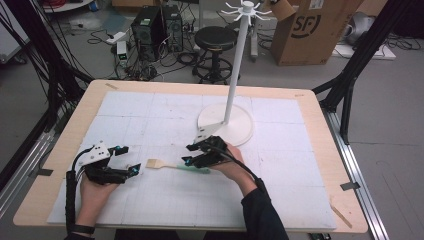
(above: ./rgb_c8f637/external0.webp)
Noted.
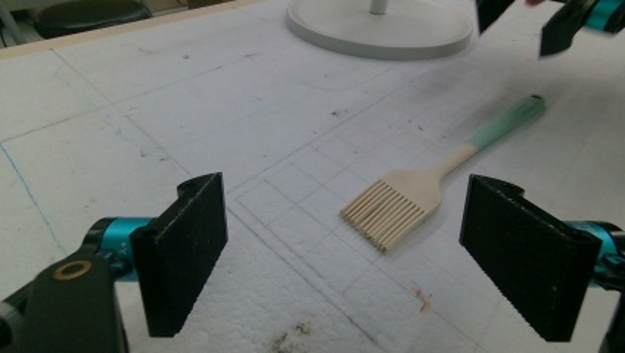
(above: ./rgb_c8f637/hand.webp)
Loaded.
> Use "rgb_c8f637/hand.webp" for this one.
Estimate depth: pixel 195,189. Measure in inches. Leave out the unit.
3.5
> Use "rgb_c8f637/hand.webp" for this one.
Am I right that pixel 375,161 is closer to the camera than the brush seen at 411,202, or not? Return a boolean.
false
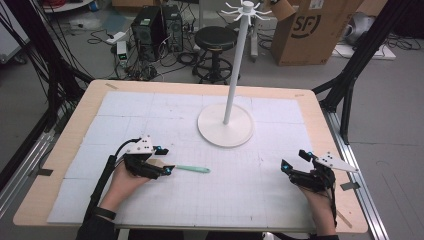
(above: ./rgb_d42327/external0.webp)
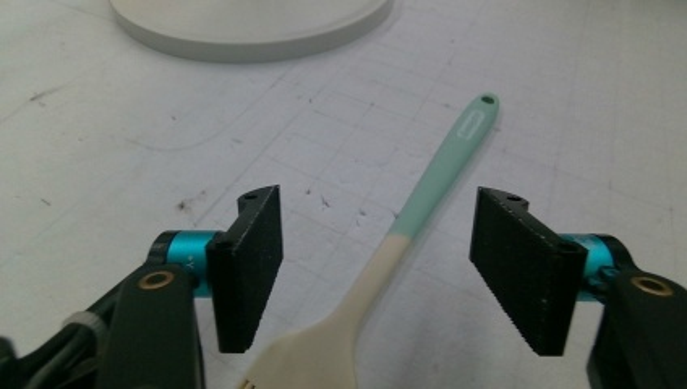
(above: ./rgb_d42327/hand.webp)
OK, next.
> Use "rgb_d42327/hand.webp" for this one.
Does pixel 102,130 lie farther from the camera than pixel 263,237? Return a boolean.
true
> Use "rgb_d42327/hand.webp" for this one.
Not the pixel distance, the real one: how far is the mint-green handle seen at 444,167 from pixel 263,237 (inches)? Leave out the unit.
4.1
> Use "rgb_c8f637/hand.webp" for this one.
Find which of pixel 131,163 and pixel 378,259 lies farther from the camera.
pixel 131,163
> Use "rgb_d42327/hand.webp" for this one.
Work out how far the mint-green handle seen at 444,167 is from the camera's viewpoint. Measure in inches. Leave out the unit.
6.4
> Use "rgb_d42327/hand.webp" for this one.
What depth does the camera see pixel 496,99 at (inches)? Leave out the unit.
7.4
